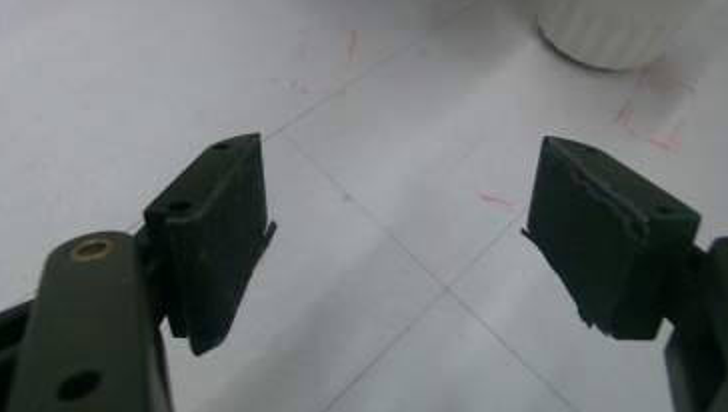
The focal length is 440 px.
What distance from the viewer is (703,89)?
0.198 m

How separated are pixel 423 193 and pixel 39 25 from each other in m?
0.198

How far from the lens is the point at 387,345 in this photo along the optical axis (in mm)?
138

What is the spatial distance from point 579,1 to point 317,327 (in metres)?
0.167

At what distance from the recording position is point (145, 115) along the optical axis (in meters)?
0.181

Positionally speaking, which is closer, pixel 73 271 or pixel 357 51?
pixel 73 271

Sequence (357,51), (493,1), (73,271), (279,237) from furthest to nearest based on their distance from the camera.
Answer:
(493,1) > (357,51) > (279,237) > (73,271)

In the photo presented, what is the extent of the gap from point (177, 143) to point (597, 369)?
172 mm

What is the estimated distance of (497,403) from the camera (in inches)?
5.14

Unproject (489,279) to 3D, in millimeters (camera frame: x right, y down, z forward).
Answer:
(43, 25, 151)

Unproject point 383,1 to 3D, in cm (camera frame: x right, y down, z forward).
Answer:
(1.0, -10.6, 22.3)

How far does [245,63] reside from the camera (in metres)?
0.198

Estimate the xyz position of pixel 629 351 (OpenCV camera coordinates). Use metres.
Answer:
(0.087, 0.047, 0.140)

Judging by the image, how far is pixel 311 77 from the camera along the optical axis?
0.196 m

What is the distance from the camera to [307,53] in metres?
0.203

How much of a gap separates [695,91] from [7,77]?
308mm

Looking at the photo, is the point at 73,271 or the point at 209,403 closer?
the point at 73,271

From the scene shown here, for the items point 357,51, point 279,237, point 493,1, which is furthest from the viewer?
point 493,1

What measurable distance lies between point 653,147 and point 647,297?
13.5 cm

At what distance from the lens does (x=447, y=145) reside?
17.9cm

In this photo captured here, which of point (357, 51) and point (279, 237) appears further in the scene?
point (357, 51)

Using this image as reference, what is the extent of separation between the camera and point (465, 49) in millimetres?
208

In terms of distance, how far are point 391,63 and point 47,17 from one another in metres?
0.167
